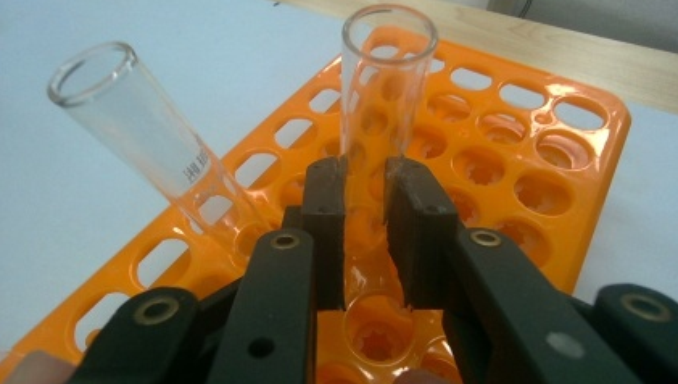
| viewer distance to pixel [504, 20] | 30.0 centimetres |
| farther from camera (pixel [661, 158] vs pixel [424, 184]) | pixel [661, 158] |
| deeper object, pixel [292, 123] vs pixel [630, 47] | pixel [630, 47] |
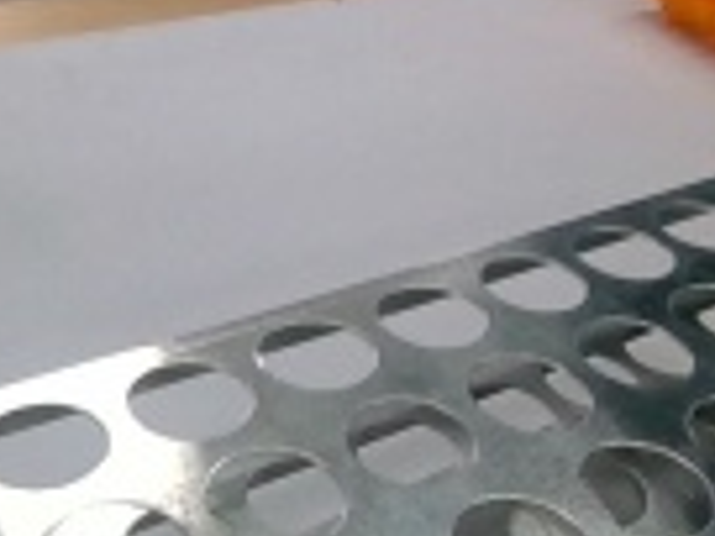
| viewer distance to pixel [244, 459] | 16.2 centimetres |
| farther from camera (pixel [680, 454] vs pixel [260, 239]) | pixel [260, 239] |
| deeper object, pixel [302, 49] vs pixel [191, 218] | pixel [302, 49] |
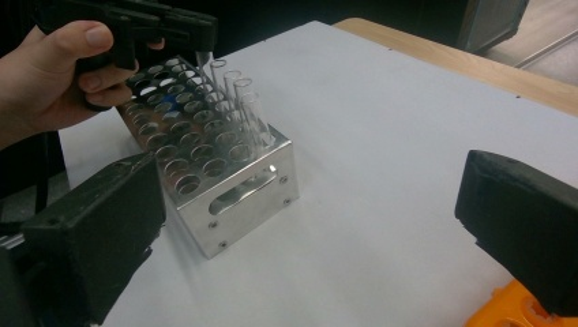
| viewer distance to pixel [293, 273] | 23.7 centimetres |
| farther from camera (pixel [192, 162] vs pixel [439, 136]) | pixel [439, 136] |
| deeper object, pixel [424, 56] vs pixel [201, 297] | pixel [424, 56] |
